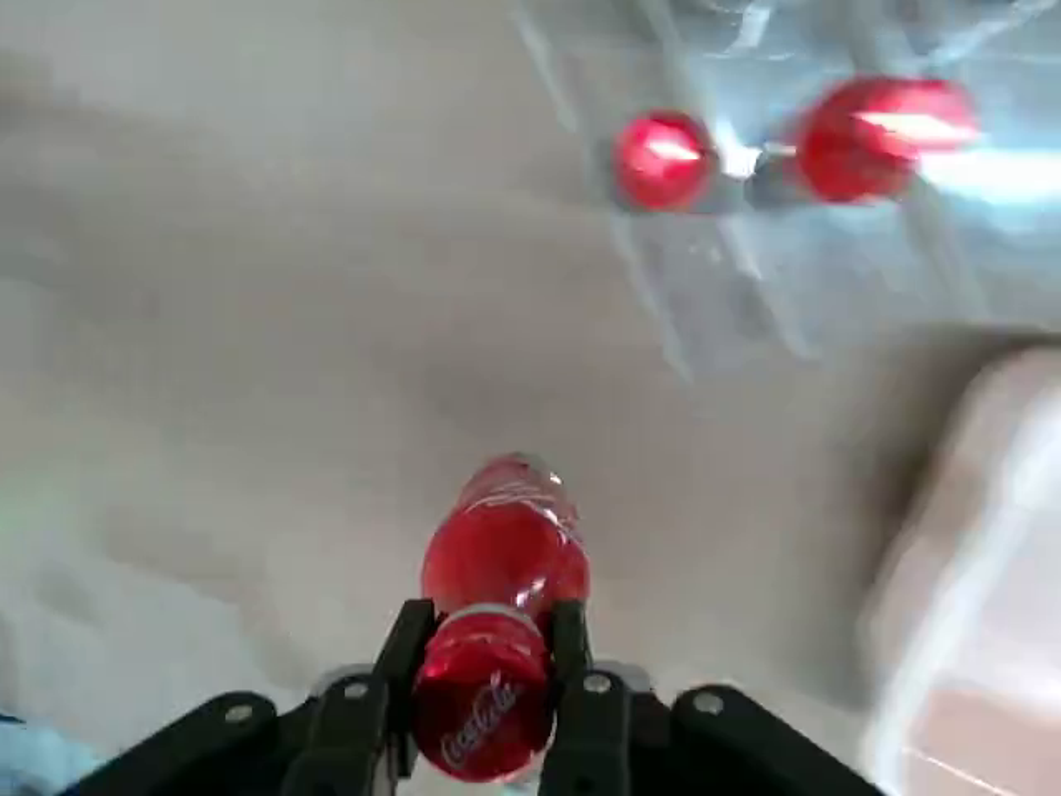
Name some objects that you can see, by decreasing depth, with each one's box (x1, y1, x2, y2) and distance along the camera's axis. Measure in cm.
pale pink container: [862, 350, 1061, 796]; 51.2 cm
clear plastic tray: [517, 0, 1061, 376]; 47.5 cm
shiny red ball: [613, 111, 715, 211]; 31.2 cm

